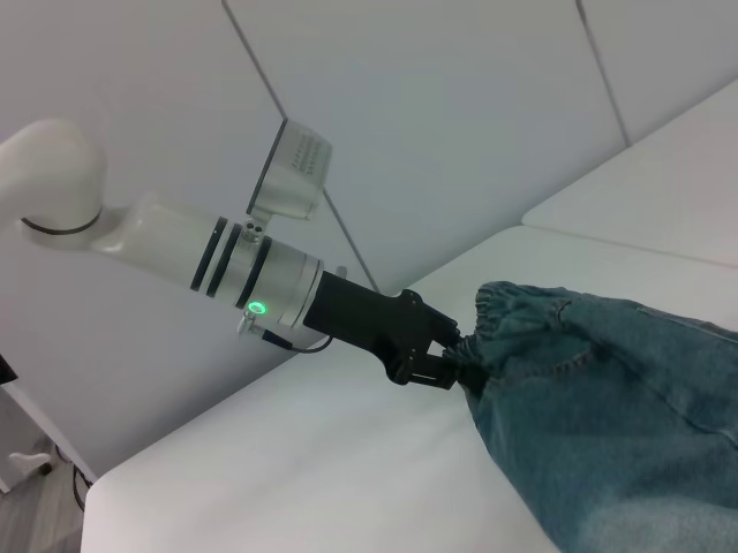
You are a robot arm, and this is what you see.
Tell me if the white robot arm link at (174, 247) is beyond 300 millimeters from the camera. yes
Distance, the surface at (676, 479) to the white robot arm link at (174, 247) in mm? Best guess: 327 millimeters.
How far does the surface at (183, 81) lie from the point of view of this shot in mm? It's roughly 737 millimeters from the lens.
Which is closer to where the photo was taken from, the surface at (676, 479) or the surface at (58, 461)? Going with the surface at (676, 479).
From the camera, how far is the surface at (386, 491) in mm? 531 millimeters, roughly.
The surface at (227, 23) is how far from the camera in mm? I'd estimate 737 millimeters.
From where this photo was taken, how far away is the surface at (23, 452) in mm? Close to 3372 millimeters.
